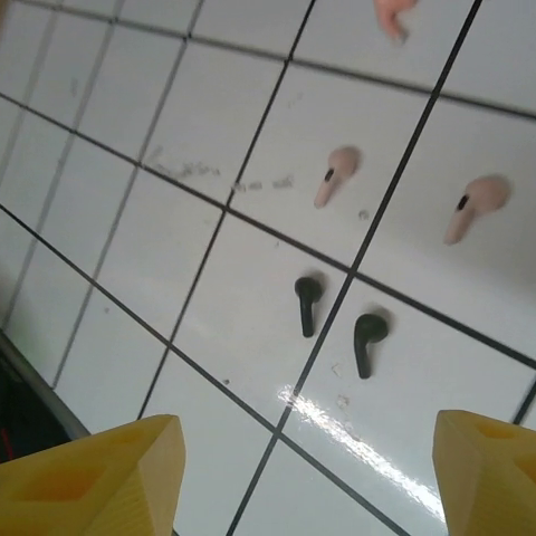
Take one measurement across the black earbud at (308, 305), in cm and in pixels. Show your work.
Real size ≈ 3.2 cm
Edge pixels: (308, 277), (308, 336)
Apparent size = 336 - 277 = 59 px
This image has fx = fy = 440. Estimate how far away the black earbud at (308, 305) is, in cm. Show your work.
Depth = focal length · real size / apparent size = 440 · 3.2 / 59 = 23.9 cm
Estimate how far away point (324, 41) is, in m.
0.260
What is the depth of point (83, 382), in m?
0.344
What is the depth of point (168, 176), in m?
0.317
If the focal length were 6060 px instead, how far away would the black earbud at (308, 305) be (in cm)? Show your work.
Depth = focal length · real size / apparent size = 6060 · 3.2 / 59 = 328.7 cm
